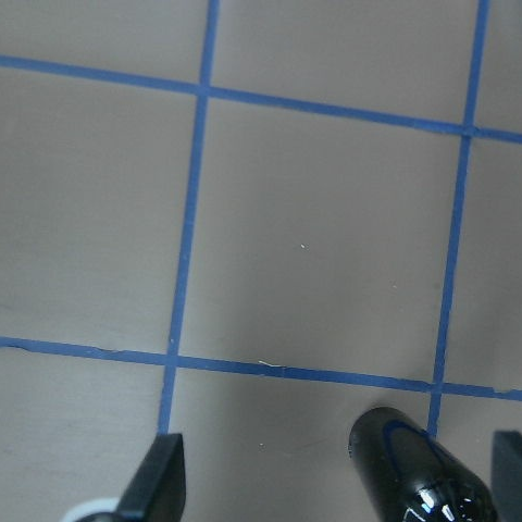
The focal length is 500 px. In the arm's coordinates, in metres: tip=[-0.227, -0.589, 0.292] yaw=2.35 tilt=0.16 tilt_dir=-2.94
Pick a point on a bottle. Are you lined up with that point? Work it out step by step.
Bottle: pixel (414, 481)
Going straight down, the gripper lands at: (281, 336)
Gap right in the image ≈ 0.075 m
Gap up in the image ≈ -0.074 m
Image right, in the arm's axes = (cos(yaw), sin(yaw)) = (cos(2.35), sin(2.35)) = (-0.703, 0.711)
Image up, in the arm's axes = (-sin(yaw), cos(yaw)) = (-0.711, -0.703)
Move = gap right × image right + gap up × image up = 0.075 × (-0.703, 0.711) + (-0.074) × (-0.711, -0.703) = (0.000, 0.105) m
New position = tip + move = (-0.227, -0.589) + (0.000, 0.105) = (-0.227, -0.484) m
Distance to move = √(0.000² + 0.105²) = 0.105 m
Lined up (within 0.02 m)? 0.105 ≥ 0.02, so no
